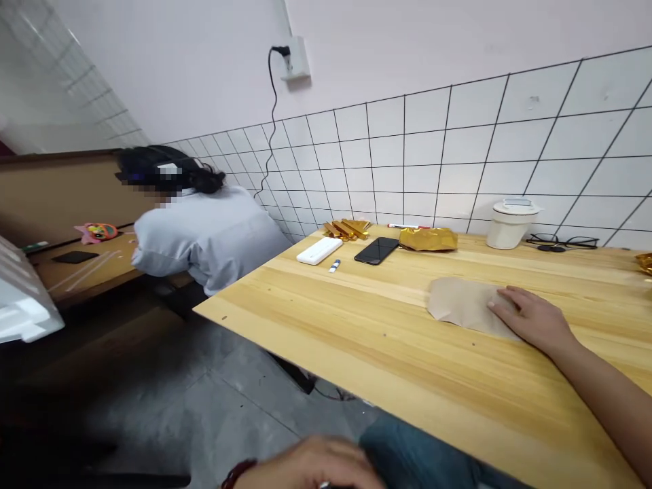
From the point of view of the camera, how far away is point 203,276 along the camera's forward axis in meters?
0.910

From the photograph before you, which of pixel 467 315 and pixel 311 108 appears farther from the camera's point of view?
pixel 311 108

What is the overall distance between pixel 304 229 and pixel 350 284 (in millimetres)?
613

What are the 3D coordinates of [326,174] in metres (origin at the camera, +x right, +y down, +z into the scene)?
(0.004, -0.325, 0.768)

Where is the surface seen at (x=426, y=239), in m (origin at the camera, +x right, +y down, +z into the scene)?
(0.290, -0.019, 0.590)

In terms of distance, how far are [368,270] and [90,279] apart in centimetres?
102.7

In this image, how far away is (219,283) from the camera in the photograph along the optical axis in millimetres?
796

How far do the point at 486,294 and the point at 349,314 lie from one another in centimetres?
28.1

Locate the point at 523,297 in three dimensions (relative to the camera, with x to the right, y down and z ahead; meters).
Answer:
(0.337, 0.121, 0.328)

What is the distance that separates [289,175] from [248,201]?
215mm

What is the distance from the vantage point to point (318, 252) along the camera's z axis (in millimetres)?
614

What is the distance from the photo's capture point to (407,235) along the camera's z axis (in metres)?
0.641

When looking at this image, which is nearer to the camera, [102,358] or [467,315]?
[467,315]

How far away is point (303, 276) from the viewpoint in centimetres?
56.7

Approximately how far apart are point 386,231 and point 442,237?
179 millimetres

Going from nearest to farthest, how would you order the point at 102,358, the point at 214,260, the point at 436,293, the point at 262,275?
the point at 436,293, the point at 262,275, the point at 214,260, the point at 102,358

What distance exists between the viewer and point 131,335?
133.3 centimetres

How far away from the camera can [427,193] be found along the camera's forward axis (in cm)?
60.8

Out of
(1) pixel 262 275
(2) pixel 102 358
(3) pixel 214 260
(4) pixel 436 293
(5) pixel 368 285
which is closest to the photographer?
(4) pixel 436 293

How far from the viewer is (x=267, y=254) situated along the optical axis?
82.2 cm

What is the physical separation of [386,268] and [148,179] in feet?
2.350

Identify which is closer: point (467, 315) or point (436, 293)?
point (467, 315)

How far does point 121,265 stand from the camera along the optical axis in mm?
965
